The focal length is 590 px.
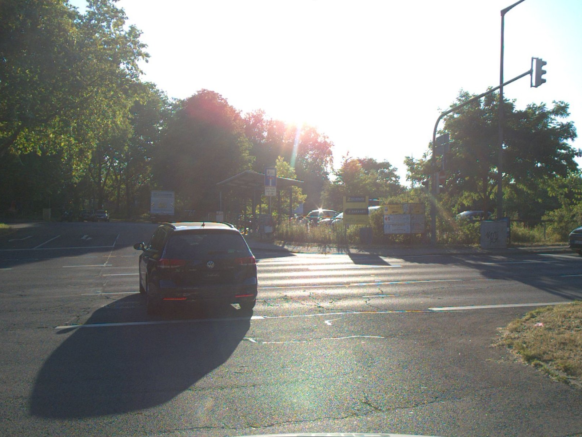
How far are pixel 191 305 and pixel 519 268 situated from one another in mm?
12405

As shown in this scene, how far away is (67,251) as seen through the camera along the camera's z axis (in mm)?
27212

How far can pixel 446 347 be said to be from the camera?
23.6 feet

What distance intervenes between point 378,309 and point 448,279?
549cm

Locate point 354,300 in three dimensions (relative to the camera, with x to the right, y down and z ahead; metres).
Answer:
(1.25, 1.54, 11.49)

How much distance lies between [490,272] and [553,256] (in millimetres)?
7636

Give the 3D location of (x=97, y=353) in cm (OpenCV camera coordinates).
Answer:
(-232, 153, 714)

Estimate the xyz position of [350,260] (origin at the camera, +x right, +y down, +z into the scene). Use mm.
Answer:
(2180, 1449, 21350)

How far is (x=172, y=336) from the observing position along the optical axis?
8.10 metres

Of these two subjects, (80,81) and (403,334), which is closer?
(403,334)

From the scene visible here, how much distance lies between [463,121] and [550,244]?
265 inches

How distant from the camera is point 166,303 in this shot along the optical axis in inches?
340

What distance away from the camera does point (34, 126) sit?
3456 centimetres

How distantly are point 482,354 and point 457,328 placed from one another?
1629 millimetres

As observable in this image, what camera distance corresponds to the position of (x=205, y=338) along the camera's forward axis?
8266mm

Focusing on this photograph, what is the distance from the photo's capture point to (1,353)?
7.27 meters

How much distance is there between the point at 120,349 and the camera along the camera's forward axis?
7325mm

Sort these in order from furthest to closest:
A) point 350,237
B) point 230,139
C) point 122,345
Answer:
point 230,139
point 350,237
point 122,345

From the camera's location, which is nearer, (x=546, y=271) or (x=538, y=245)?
(x=546, y=271)

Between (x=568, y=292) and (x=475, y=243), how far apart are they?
1578 centimetres

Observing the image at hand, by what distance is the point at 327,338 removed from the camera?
7.93m

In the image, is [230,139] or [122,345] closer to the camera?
[122,345]

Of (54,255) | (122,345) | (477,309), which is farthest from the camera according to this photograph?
(54,255)
